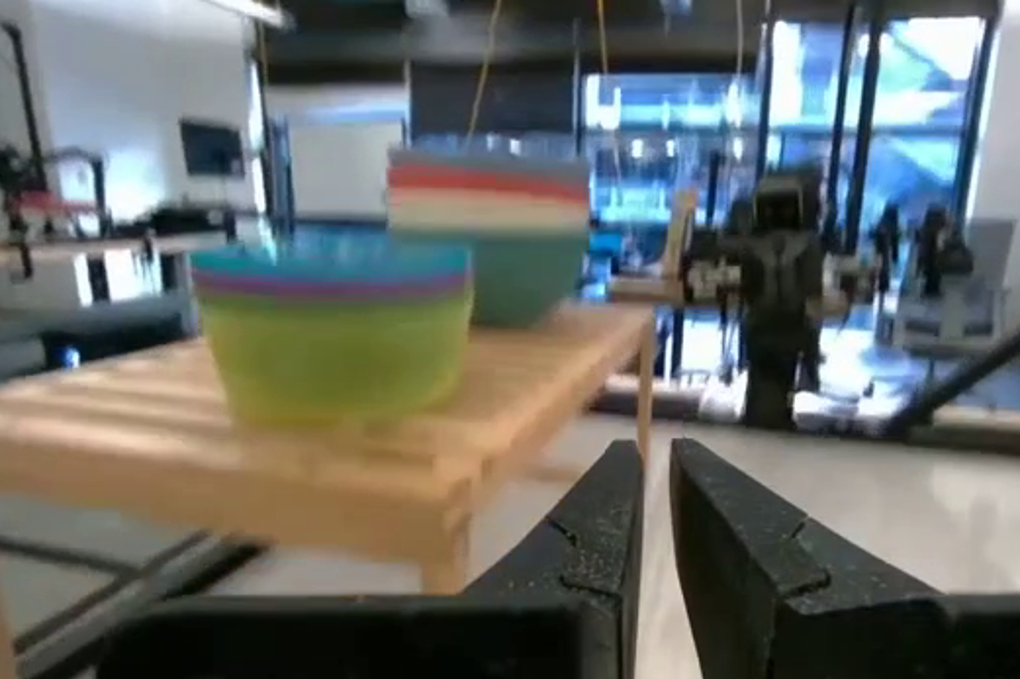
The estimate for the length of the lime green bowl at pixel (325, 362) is 10 cm.
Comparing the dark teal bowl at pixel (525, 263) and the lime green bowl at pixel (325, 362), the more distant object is the dark teal bowl.
